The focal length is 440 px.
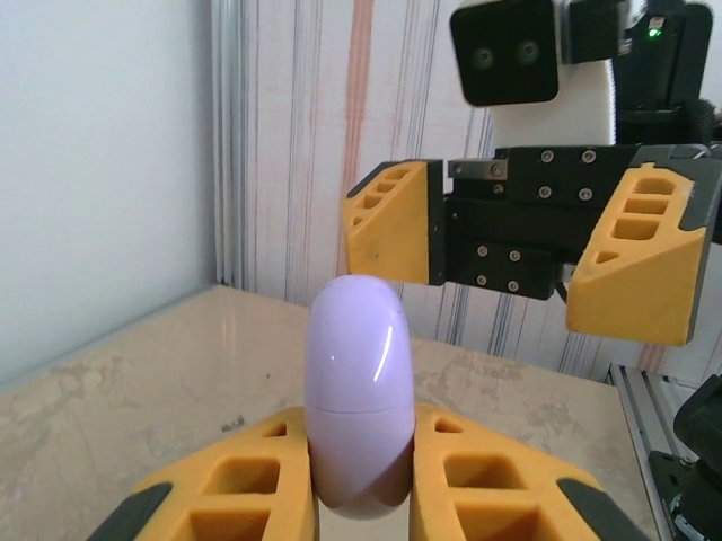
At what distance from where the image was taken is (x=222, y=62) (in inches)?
31.04

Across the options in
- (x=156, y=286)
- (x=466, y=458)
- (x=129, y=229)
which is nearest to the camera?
(x=466, y=458)

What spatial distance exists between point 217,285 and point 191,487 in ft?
2.947

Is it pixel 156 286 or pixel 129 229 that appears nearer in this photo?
pixel 129 229

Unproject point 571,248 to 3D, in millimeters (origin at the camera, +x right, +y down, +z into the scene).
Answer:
(93, -8, 189)

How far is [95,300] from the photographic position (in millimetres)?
723

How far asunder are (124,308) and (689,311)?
838 mm

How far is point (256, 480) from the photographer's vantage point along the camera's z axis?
7.1cm

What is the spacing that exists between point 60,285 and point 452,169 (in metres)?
0.670

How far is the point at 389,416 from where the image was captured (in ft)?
0.240

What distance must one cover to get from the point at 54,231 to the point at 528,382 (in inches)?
28.35

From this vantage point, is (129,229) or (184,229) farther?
(184,229)

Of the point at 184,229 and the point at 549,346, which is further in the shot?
the point at 184,229

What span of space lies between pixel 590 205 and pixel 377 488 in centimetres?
15.1

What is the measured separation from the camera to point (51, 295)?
0.651 m

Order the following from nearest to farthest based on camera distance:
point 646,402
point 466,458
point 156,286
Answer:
point 466,458 → point 646,402 → point 156,286

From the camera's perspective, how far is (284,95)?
0.782 metres

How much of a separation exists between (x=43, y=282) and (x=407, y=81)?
0.630 m

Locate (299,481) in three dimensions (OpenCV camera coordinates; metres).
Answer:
(-0.008, 0.031, 0.063)

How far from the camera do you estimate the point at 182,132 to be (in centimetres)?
81.5

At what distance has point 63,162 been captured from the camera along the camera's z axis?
62.2 centimetres

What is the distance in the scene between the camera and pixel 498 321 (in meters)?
0.750

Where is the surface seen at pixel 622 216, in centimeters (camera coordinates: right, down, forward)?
(7.7, -1.5, 12.7)
